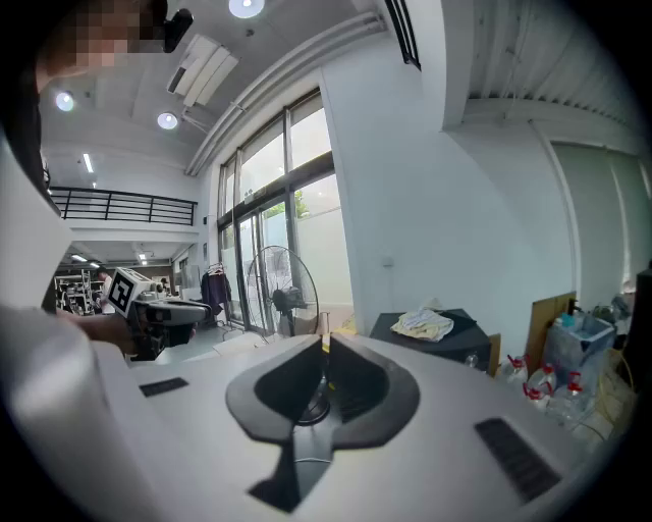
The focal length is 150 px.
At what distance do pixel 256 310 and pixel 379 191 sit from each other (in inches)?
116.21

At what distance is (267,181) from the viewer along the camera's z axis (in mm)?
2694

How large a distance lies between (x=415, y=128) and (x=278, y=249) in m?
2.432

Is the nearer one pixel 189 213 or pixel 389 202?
pixel 389 202

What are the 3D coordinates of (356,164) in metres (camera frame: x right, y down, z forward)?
(0.329, -0.986, 1.439)

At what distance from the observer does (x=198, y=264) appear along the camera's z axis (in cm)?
384.4

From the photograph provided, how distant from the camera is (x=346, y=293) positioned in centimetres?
188.6

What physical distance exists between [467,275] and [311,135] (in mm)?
2881

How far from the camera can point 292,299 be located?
106.4 centimetres

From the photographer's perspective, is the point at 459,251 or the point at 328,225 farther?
the point at 328,225

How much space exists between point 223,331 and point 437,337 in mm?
3840

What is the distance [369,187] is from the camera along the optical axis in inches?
54.43

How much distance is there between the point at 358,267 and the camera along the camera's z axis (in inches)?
57.48

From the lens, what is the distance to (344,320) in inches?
74.66

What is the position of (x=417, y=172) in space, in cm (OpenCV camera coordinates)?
(82.9, -77.4, 114.8)

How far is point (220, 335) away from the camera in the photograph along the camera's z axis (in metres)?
2.692

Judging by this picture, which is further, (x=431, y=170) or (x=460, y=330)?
(x=431, y=170)

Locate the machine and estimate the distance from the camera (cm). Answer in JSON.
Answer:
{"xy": [447, 342], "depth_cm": 53.9}
